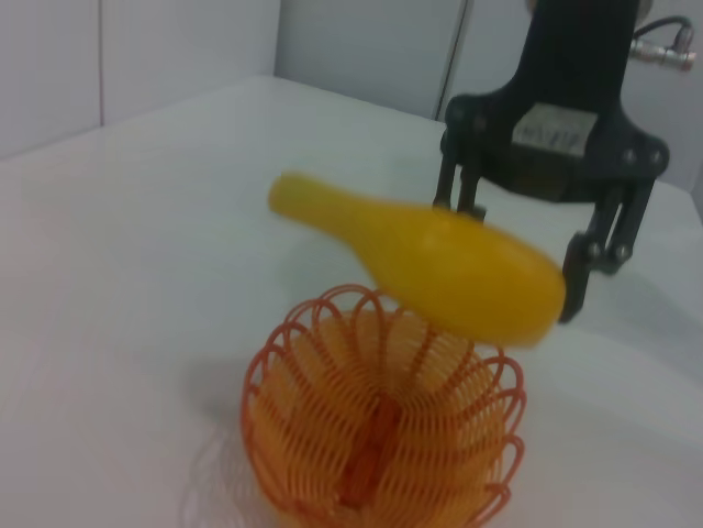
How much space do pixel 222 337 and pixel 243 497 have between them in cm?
11.9

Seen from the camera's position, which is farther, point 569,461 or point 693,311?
point 693,311

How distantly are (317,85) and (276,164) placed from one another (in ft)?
1.159

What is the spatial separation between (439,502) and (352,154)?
0.478m

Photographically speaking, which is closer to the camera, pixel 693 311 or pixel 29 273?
pixel 29 273

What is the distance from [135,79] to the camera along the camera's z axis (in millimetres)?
680

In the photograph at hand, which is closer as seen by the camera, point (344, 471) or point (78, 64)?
point (344, 471)

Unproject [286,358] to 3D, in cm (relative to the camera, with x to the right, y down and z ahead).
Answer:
(-2.8, 4.4, 32.4)

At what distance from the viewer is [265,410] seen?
0.298m

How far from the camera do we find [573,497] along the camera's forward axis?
1.086 feet

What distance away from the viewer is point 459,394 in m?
0.353

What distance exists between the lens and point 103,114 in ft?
2.149

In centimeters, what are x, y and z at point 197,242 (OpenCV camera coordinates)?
(-10.7, -1.8, 49.1)

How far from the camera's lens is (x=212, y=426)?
1.088 feet

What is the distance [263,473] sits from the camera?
255mm

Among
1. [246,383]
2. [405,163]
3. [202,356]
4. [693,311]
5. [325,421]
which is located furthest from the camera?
[405,163]

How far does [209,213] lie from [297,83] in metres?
0.497

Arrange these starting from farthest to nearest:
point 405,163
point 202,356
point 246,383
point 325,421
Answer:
point 405,163, point 202,356, point 325,421, point 246,383

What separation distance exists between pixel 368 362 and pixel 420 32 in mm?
640

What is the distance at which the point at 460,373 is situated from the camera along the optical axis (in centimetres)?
36.0

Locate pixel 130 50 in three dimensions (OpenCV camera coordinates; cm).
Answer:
(-20.8, -21.1, 65.7)

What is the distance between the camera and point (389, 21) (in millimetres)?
894

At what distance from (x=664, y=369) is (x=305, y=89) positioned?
24.41 inches
